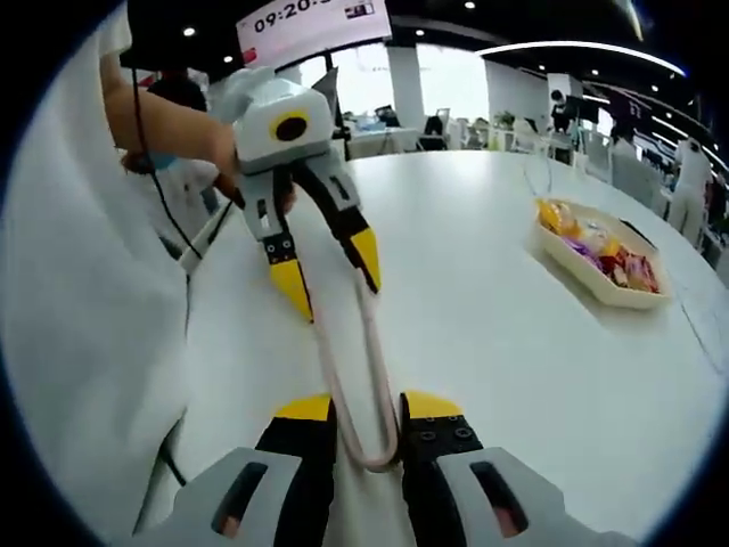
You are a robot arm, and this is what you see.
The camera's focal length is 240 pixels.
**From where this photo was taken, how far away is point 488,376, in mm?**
122 millimeters.

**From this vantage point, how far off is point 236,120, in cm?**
12.8 centimeters.

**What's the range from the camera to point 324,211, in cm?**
20.2 centimeters.

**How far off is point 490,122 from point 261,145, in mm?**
4600 millimeters.

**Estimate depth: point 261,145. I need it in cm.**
13.9 centimeters.

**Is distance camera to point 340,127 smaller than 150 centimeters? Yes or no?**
Yes.

